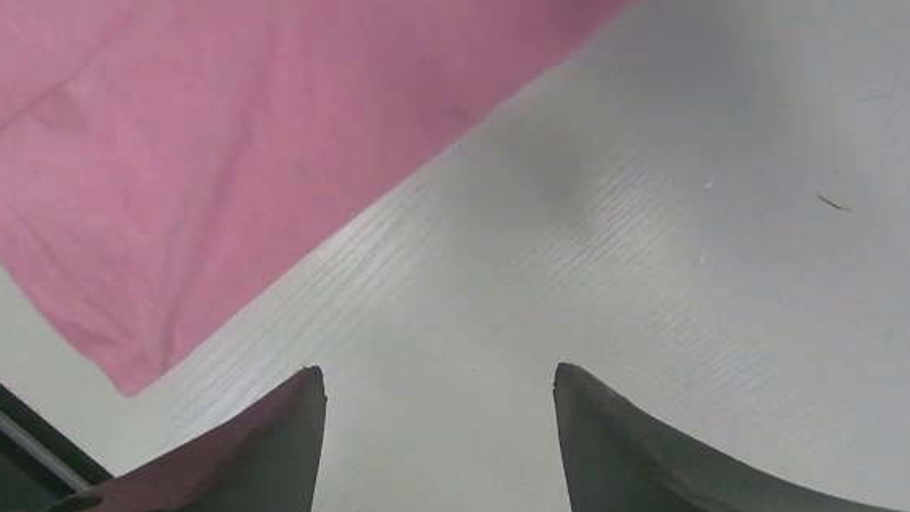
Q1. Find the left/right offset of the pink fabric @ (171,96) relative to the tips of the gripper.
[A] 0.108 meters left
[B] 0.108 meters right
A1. [A]

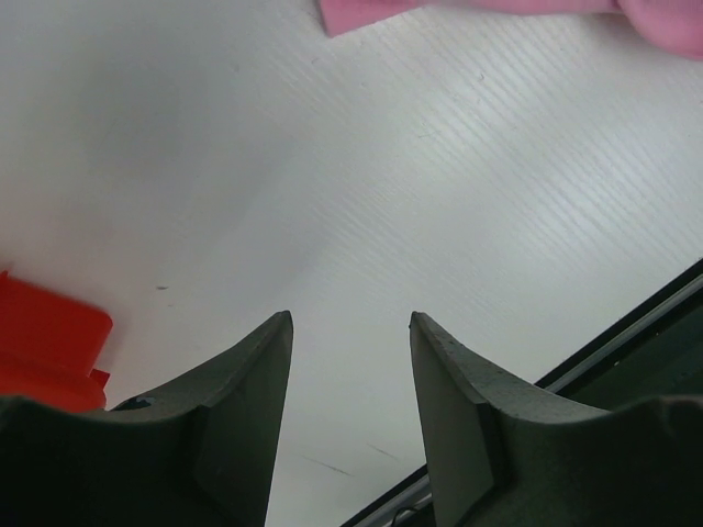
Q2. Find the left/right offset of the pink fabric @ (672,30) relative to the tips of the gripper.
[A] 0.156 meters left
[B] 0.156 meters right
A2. [B]

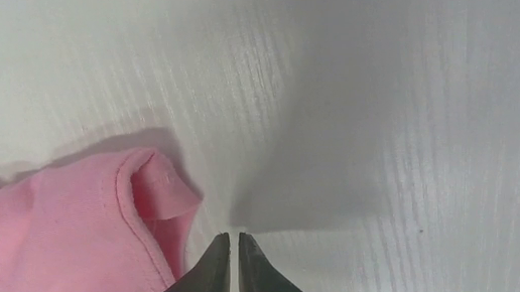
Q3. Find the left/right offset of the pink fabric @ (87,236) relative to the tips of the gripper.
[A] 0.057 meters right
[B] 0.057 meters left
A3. [B]

